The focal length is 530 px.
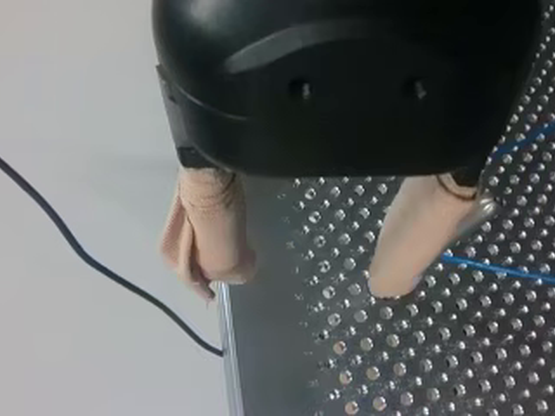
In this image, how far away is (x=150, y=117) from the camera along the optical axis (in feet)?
1.382

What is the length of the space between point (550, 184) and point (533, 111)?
75mm

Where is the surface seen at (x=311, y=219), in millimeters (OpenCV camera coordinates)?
(26, 9, 402)

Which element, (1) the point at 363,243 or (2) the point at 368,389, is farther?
(1) the point at 363,243

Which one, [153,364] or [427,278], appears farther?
[427,278]

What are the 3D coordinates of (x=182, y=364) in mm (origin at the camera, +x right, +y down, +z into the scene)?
(-63, 105, 350)

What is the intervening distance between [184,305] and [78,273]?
0.250 ft

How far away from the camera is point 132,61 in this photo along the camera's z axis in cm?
44.0

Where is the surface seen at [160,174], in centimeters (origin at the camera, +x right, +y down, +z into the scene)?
(-8.9, -2.6, 40.4)

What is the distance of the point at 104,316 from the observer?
0.356m

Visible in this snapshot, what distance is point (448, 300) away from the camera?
395 millimetres

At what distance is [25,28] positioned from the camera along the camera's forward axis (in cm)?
43.6

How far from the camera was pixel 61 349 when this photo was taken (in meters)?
0.344

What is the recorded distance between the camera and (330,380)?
14.01 inches

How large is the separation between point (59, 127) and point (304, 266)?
0.213 m

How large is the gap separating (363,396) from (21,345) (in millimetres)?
228

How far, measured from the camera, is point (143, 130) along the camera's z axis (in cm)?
41.5

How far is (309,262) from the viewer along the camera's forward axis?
0.388 m

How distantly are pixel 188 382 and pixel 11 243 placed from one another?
0.511 ft

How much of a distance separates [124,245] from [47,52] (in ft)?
0.576

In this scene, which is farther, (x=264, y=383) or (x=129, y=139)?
(x=129, y=139)
